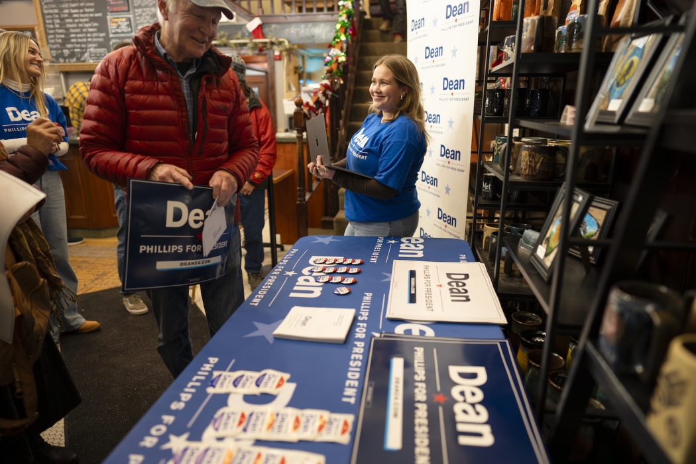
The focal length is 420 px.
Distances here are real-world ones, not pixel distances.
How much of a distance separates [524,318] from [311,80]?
8124 mm

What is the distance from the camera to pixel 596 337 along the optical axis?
25.6 inches

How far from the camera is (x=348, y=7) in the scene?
477 centimetres

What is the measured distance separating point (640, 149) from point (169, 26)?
1.48m

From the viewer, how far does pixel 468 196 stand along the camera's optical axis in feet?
9.45

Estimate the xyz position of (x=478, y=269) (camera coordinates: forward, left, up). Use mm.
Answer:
(1422, -448, -128)

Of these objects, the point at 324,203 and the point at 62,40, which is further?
the point at 62,40

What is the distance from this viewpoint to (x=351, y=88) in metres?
5.11

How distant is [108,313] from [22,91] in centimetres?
150

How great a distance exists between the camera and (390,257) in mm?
1596

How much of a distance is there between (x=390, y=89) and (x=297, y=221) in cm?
205

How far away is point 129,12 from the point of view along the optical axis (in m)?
6.80

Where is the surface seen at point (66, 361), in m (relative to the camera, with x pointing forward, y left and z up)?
(2.34, 1.58, -0.73)

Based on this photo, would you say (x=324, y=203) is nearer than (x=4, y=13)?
Yes

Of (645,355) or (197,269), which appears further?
(197,269)

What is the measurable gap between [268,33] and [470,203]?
5.52 m

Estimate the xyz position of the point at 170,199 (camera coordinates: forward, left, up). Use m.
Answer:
(1.22, 0.52, 0.10)

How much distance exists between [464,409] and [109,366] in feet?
7.25

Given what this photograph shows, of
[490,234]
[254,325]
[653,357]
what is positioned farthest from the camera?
[490,234]

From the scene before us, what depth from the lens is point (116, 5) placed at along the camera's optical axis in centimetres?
678

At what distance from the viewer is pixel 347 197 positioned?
2111mm

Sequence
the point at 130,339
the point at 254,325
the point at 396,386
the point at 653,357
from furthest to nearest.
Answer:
the point at 130,339, the point at 254,325, the point at 396,386, the point at 653,357

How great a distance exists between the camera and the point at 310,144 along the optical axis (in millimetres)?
1979
